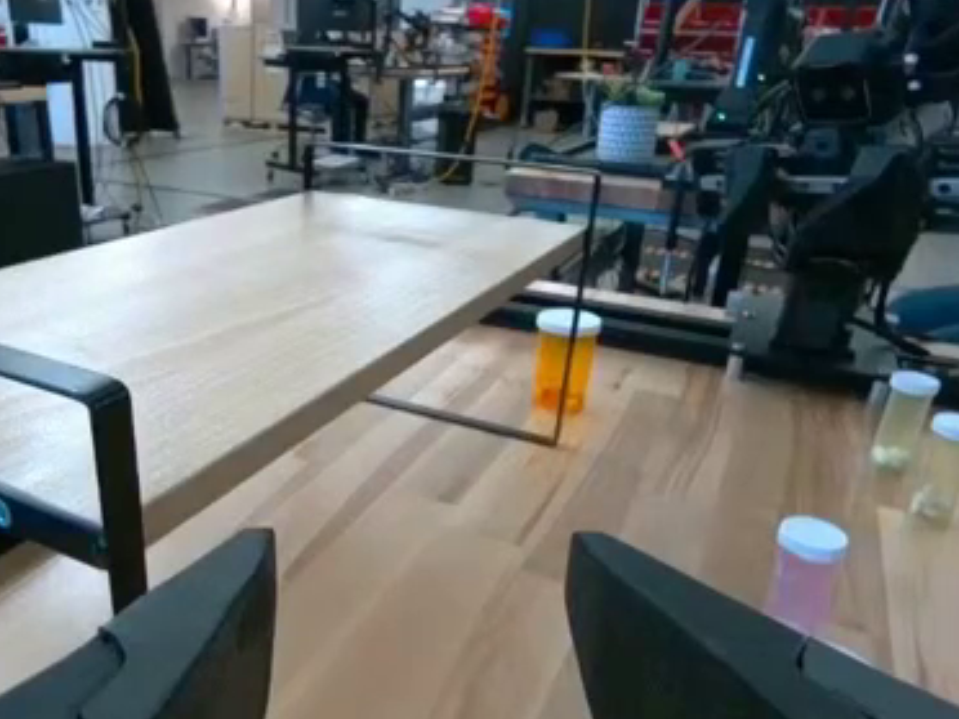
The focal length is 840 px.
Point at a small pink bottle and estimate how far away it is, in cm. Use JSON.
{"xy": [810, 537], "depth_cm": 34.7}
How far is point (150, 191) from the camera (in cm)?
419.7
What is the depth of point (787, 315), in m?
0.673
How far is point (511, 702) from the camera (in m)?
0.340
